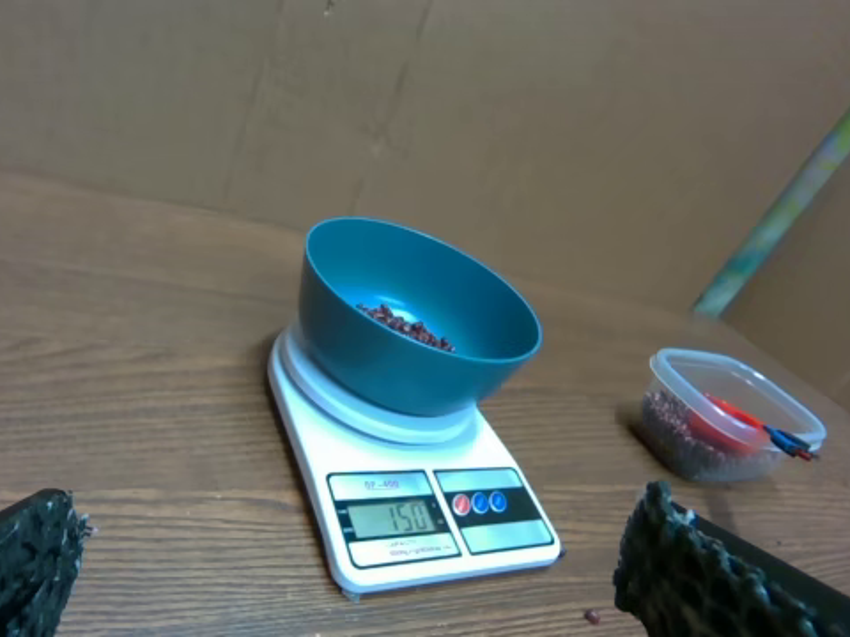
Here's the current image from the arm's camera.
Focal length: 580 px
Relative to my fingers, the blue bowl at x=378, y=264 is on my right.
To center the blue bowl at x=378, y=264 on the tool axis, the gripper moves 1 centimetre right and 9 centimetres down.
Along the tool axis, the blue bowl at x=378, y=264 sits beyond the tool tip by 35 centimetres.
